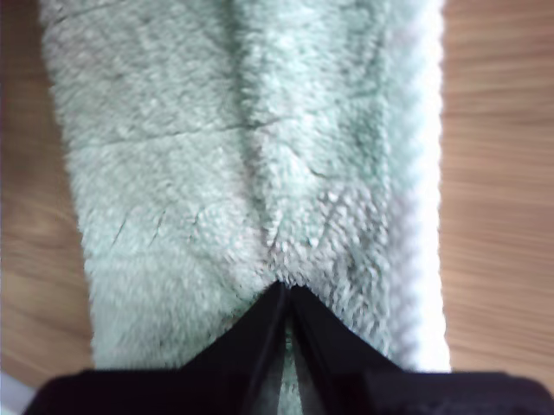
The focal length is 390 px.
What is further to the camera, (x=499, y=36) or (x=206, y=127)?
(x=206, y=127)

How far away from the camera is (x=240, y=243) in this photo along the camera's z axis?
0.422 feet

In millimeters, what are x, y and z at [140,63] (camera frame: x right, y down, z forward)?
(-47, -49, 131)

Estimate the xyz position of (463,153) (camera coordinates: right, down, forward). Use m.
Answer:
(0.046, -0.014, 0.100)

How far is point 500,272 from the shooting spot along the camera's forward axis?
10.3 centimetres

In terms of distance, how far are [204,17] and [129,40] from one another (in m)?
0.03

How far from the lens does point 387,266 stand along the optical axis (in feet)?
0.36

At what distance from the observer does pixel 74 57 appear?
0.464 ft

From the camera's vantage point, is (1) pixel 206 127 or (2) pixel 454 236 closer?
(2) pixel 454 236

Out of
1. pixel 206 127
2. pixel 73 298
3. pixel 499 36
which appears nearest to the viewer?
pixel 499 36

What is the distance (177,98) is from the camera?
0.422 feet

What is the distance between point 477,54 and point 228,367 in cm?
9.1

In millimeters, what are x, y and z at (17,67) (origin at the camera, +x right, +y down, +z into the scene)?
(-113, -61, 168)

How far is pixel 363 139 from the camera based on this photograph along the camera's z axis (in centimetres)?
10.6

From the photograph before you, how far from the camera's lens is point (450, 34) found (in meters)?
0.10

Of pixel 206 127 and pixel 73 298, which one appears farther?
pixel 73 298

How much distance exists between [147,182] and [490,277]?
0.370 ft

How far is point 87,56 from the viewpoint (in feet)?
0.46

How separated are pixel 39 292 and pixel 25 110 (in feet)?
0.30

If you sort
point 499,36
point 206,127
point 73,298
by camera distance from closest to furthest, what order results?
point 499,36
point 206,127
point 73,298

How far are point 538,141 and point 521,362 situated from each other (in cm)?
5.9

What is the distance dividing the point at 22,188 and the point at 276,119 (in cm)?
14.2

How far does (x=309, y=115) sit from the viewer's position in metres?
0.11
